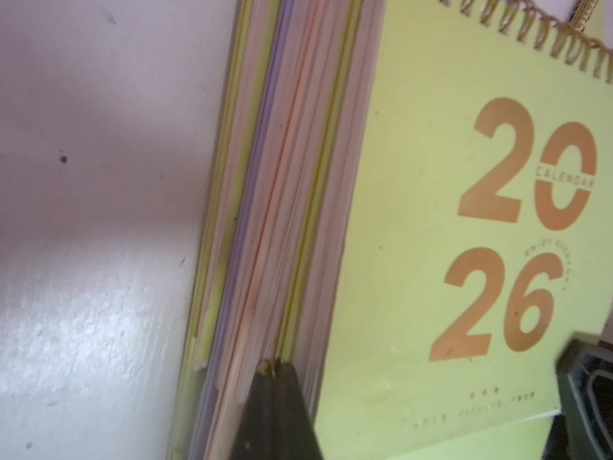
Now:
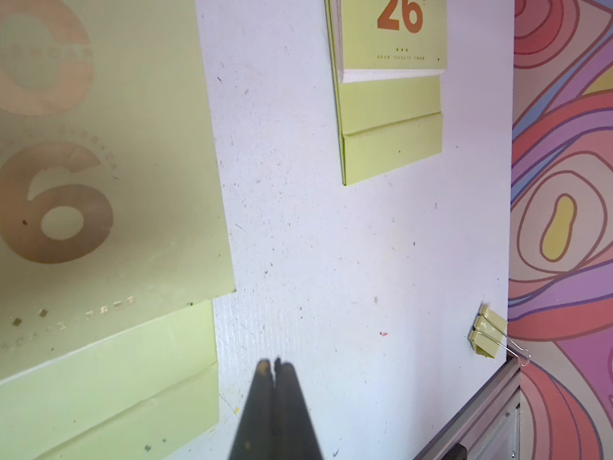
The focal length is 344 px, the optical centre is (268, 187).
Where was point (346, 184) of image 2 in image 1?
hidden
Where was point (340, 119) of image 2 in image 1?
hidden
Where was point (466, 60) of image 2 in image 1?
hidden
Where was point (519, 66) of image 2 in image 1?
hidden
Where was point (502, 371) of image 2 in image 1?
hidden
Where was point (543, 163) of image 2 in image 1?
hidden
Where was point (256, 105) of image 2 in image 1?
hidden
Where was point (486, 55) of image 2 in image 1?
hidden
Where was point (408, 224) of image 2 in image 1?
hidden
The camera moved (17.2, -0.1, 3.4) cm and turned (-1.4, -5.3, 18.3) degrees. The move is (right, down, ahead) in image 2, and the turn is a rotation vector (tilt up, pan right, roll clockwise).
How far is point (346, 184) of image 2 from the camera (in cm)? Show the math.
In image 1: hidden, so can't triangulate
Depth ≈ 27.7 cm
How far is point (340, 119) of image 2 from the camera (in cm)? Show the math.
In image 1: hidden, so can't triangulate
Depth ≈ 26.7 cm
